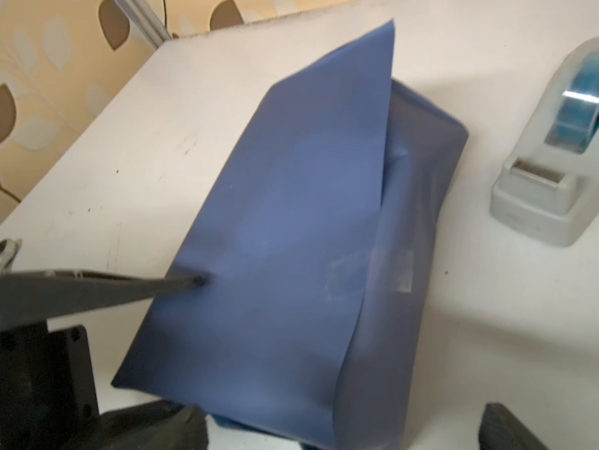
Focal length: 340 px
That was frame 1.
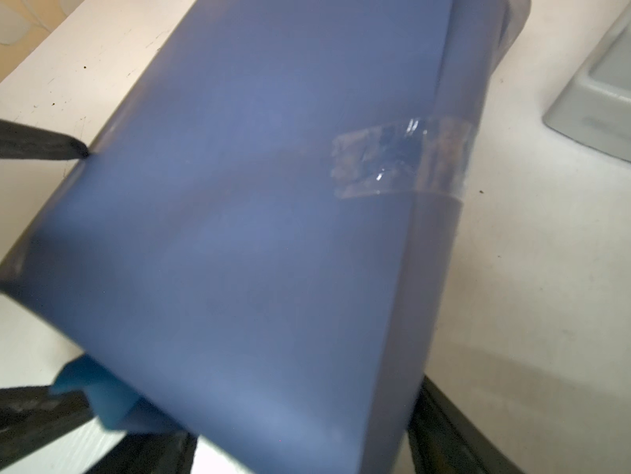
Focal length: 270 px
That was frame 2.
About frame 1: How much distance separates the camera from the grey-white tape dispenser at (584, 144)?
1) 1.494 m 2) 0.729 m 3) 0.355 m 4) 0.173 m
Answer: 4
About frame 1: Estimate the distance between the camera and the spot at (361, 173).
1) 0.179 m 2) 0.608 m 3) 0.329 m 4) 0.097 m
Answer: 1
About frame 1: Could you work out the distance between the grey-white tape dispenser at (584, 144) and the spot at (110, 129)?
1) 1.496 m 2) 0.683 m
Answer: 2
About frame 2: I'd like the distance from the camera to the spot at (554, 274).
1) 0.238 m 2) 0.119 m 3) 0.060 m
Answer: 2
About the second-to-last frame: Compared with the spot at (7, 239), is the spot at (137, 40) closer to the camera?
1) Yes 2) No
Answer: 2
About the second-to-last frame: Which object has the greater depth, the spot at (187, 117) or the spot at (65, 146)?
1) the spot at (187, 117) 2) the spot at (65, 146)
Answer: 2
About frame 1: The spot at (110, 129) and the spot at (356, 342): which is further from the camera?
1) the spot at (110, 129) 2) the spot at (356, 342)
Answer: 1
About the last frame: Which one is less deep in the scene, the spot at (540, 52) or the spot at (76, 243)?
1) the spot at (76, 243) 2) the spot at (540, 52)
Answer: 1
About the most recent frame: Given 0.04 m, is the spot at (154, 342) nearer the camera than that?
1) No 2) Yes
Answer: 1
